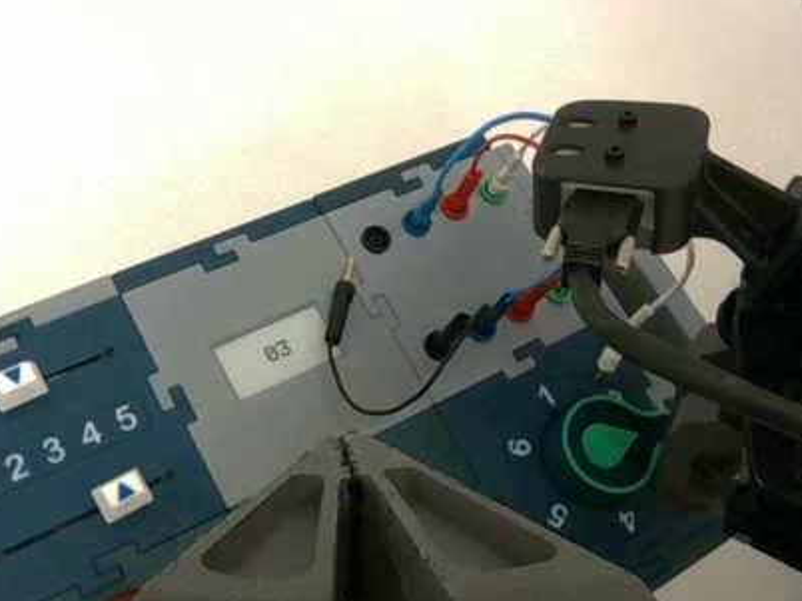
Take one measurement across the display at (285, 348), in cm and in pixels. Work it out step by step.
True span ≈ 4.6 cm
Edges: (225, 375), (322, 333)
Apparent span = √((322 - 225)² + (375 - 333)²) = 106 px
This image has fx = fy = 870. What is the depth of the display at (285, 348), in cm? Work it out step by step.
Depth = focal length × true span / apparent span = 870 × 4.6 / 106 = 37.8 cm
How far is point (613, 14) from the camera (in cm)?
60.3
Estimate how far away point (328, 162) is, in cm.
50.4
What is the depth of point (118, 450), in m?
0.339
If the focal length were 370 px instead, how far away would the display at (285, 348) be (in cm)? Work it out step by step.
Depth = focal length × true span / apparent span = 370 × 4.6 / 106 = 16.1 cm
